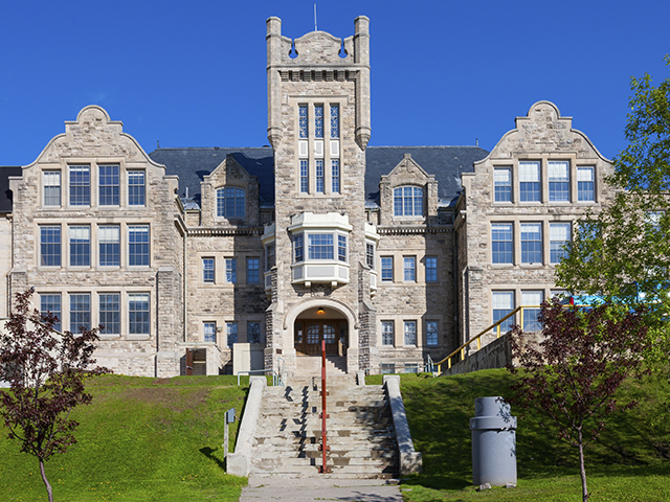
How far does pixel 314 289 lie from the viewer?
137 feet

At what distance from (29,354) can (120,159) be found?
25.9 meters

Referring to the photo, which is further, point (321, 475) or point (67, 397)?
point (321, 475)

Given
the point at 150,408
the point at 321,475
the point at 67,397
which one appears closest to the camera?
the point at 67,397

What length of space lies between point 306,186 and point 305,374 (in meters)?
9.28

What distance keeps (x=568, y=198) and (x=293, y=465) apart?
2541cm

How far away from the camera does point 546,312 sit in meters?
18.1

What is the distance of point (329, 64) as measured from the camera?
42.5 metres

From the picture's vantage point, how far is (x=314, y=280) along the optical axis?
41085mm

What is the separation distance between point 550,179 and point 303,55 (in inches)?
546

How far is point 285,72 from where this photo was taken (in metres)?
42.5

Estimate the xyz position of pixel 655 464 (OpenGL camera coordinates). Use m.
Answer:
(8.11, -5.41, -21.68)

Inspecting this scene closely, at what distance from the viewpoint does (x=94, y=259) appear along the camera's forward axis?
139ft

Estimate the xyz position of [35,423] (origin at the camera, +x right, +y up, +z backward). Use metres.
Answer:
(-6.26, -3.59, -17.74)

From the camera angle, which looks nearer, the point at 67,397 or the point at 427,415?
the point at 67,397

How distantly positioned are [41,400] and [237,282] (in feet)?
92.0

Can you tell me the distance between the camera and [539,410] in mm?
24316

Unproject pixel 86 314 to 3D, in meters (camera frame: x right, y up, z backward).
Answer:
(-12.29, -3.13, -42.09)

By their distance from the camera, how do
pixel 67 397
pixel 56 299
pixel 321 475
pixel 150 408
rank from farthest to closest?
pixel 56 299, pixel 150 408, pixel 321 475, pixel 67 397

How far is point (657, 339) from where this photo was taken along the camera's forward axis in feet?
66.6

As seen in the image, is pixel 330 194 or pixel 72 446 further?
pixel 330 194

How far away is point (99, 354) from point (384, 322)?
1474 centimetres

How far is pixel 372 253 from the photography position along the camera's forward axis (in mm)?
44868
